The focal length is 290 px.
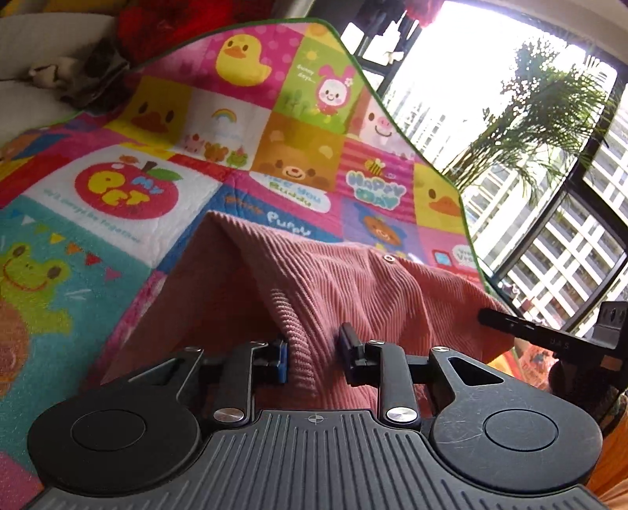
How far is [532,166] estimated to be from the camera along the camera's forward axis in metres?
1.508

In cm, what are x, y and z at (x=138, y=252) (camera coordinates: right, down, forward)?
(-16.0, -0.6, 23.3)

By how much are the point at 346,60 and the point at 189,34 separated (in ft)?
1.838

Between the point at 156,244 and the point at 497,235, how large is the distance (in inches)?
93.29

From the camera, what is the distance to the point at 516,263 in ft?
6.013

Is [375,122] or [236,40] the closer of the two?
[236,40]

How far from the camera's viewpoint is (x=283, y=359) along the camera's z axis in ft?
0.330

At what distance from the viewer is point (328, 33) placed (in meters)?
0.536

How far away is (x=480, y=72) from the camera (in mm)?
1826

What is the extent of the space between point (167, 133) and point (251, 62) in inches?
10.05

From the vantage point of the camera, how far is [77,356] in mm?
137

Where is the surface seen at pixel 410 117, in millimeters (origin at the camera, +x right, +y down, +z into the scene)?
(945, -1401, 2555)

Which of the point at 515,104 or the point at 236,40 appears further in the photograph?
the point at 515,104

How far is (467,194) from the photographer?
1.809 metres

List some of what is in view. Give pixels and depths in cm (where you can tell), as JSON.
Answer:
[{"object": "metal snap", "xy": [388, 258]}, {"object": "pink corduroy garment", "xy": [353, 286], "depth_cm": 16.4}, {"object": "palm", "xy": [549, 101]}, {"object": "colourful cartoon play mat", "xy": [118, 188], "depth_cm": 27.7}, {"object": "large window", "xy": [549, 235]}]

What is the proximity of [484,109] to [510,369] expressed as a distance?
200.5cm

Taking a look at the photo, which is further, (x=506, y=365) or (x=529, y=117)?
(x=529, y=117)

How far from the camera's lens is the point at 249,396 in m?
0.068
